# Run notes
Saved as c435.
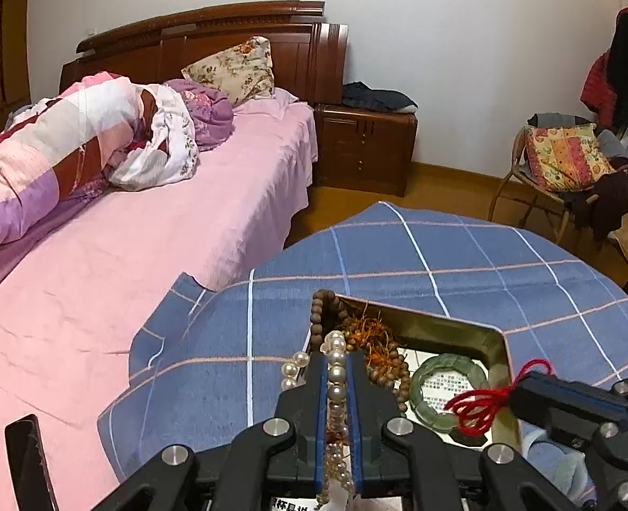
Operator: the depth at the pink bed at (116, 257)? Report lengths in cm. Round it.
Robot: 57
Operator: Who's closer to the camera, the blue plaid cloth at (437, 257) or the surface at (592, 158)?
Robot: blue plaid cloth at (437, 257)
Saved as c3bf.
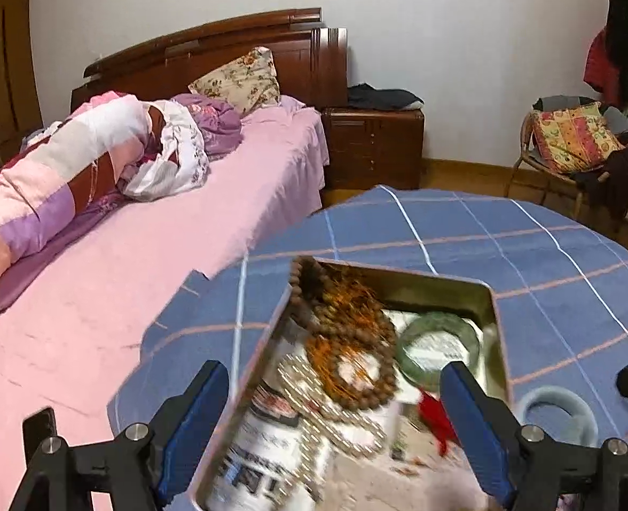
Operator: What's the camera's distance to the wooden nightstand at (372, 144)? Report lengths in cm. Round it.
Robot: 167
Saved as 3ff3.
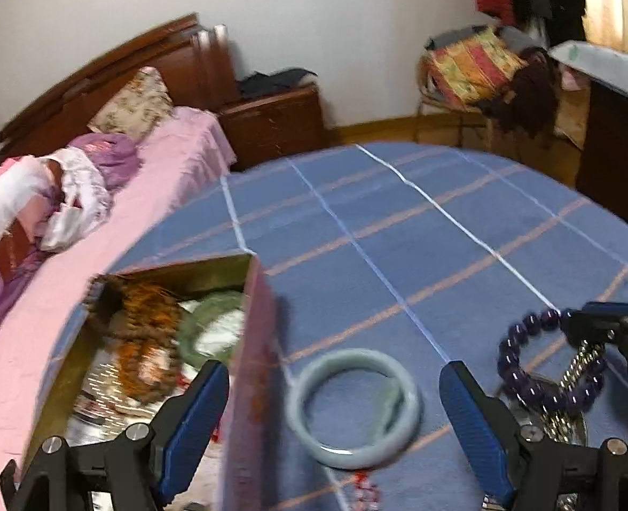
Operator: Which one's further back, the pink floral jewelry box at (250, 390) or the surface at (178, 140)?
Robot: surface at (178, 140)
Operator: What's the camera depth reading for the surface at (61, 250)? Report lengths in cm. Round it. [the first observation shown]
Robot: 58
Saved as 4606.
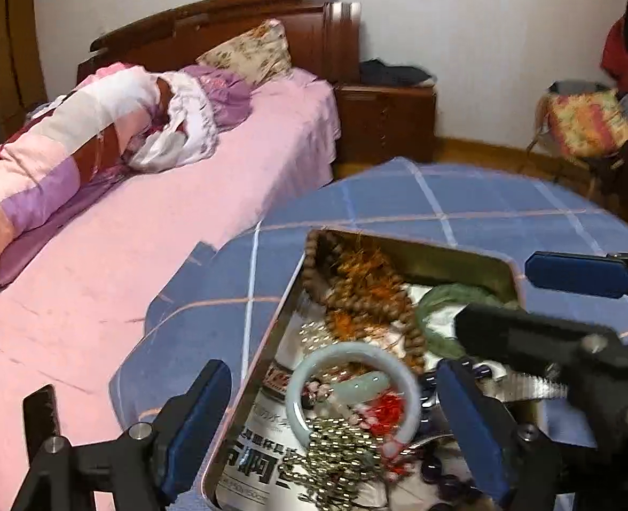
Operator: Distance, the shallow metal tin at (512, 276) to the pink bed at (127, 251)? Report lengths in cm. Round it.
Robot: 61
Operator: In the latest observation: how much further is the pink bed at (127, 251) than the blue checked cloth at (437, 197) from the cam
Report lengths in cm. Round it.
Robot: 21
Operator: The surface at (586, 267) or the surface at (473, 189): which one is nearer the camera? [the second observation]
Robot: surface at (586, 267)
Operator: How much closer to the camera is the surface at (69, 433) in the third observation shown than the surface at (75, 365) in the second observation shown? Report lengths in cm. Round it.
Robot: 23
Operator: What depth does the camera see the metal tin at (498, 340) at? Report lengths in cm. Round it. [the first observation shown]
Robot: 22
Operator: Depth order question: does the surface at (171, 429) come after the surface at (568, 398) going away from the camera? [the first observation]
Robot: Yes
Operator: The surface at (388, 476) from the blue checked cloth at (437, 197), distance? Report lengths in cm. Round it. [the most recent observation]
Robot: 29
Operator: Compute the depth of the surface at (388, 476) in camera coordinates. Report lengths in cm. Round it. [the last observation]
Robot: 13
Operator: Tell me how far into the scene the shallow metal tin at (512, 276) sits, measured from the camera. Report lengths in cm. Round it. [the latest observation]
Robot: 20
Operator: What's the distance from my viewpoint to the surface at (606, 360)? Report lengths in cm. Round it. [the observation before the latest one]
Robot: 14
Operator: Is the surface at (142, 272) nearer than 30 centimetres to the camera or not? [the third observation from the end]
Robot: No
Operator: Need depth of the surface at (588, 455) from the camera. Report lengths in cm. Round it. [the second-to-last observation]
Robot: 5
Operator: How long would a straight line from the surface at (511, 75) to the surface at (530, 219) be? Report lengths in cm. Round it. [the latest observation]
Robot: 198
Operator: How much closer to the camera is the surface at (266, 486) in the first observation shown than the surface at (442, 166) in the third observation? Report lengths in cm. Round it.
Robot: 29
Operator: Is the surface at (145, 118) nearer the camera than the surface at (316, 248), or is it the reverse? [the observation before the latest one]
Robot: surface at (316, 248)
